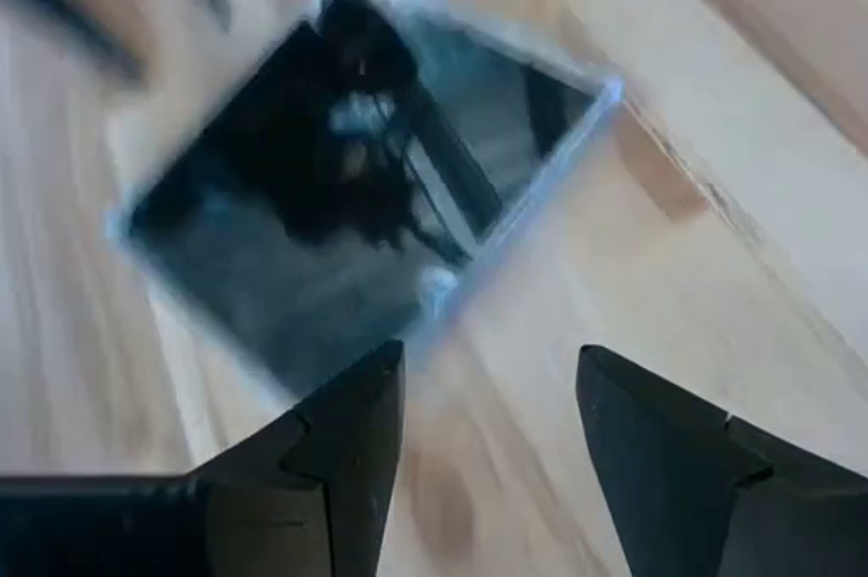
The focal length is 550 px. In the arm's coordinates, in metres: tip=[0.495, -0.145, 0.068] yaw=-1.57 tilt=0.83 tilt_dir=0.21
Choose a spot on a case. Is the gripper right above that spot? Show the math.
Case: pixel (364, 187)
Going straight down, the gripper lands at: (533, 425)
Error right in the image: about -0.054 m
Error up in the image: about 0.085 m
Image right, in the arm's axes = (cos(yaw), sin(yaw)) = (cos(-1.57), sin(-1.57)) = (0.001, -1.000)
Image up, in the arm's axes = (-sin(yaw), cos(yaw)) = (1.000, 0.001)
Move = error right * image right + error up * image up = -0.054 * (0.001, -1.000) + 0.085 * (1.000, 0.001) = (0.085, 0.054) m
Goal = tip + move = (0.495, -0.145) + (0.085, 0.054) = (0.580, -0.091) m
Distance to move = sqrt(0.085^2 + 0.054^2) = 0.101 m
Lined up (within 0.02 m)? 0.101 >= 0.02, so no
